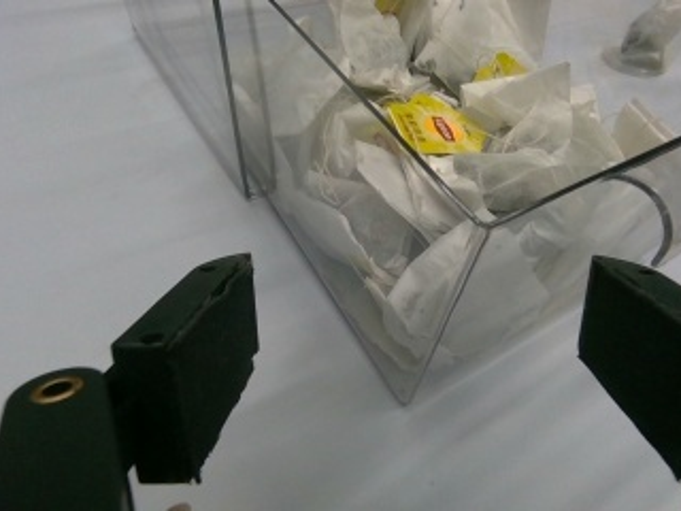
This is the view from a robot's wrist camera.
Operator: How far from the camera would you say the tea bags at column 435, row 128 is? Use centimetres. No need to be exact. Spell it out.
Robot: Seventeen centimetres
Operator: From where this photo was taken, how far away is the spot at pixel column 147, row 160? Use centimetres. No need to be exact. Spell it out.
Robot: Twenty-four centimetres
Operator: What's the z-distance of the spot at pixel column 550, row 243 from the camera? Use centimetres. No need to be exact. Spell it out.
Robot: Ten centimetres
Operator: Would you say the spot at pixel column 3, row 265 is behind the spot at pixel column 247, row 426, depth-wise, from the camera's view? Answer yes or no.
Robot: Yes
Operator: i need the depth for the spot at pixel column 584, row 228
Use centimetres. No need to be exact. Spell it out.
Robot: Eleven centimetres
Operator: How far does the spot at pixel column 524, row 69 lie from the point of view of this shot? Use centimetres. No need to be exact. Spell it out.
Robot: Twenty-one centimetres
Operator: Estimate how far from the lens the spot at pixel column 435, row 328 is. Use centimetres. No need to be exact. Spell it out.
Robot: Twelve centimetres
